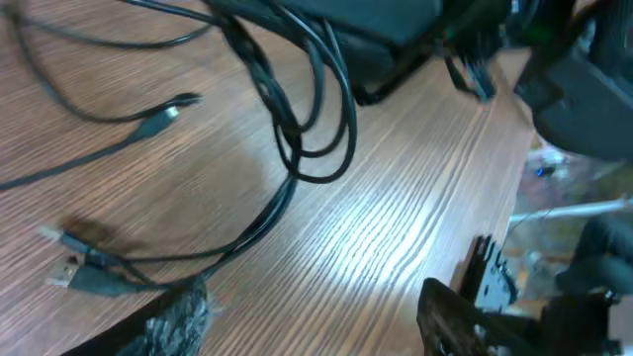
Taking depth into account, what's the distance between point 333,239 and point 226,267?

11.1 centimetres

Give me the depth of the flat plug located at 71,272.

19.3 centimetres

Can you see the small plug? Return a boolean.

true

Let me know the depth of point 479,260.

44.6 centimetres

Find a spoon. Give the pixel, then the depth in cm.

not in the image

